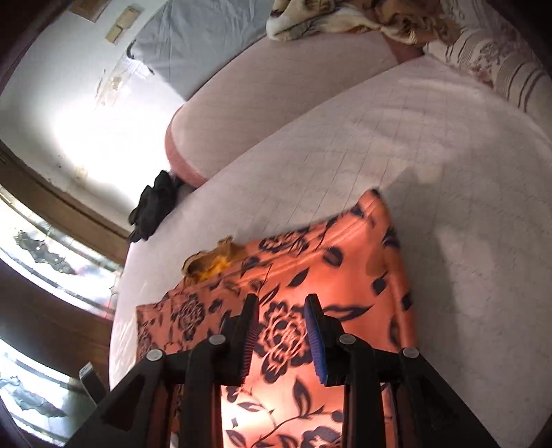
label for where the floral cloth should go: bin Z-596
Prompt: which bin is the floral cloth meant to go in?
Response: bin Z-596

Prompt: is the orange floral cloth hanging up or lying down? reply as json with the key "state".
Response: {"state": "lying down"}

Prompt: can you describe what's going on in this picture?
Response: a black gripper reaches in over a bed-like surface with a pale cover, where an orange cloth with dark flowers is spread out. there are cushions and a patterned brown cloth toward the top, and a small black crumpled item off to the left.

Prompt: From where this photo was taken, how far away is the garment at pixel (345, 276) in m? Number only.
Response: 0.167

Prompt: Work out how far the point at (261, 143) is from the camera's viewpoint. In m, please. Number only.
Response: 0.475

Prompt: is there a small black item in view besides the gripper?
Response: yes, there's a small crumpled black item near the edge of the pale surface.

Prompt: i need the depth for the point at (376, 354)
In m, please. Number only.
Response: 0.070

